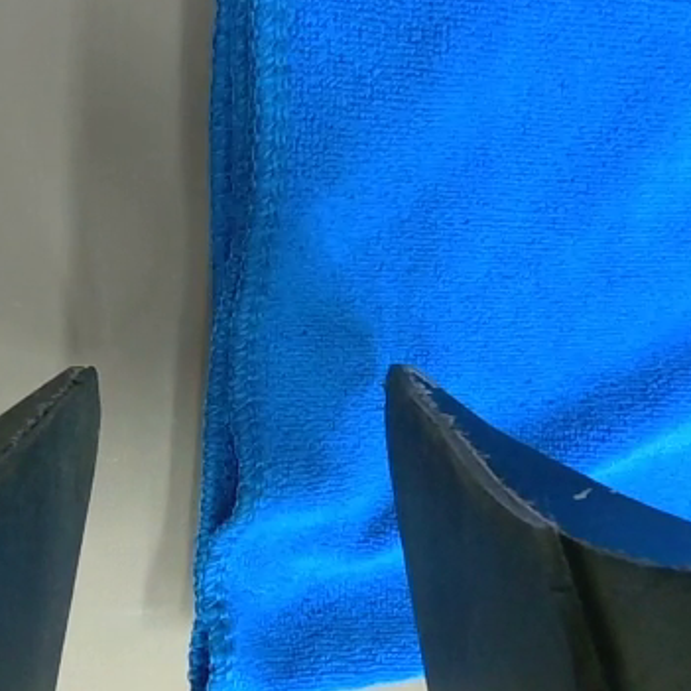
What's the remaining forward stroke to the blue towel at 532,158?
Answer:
Roughly 0.030 m.
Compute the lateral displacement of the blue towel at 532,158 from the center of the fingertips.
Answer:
0.055 m to the right.
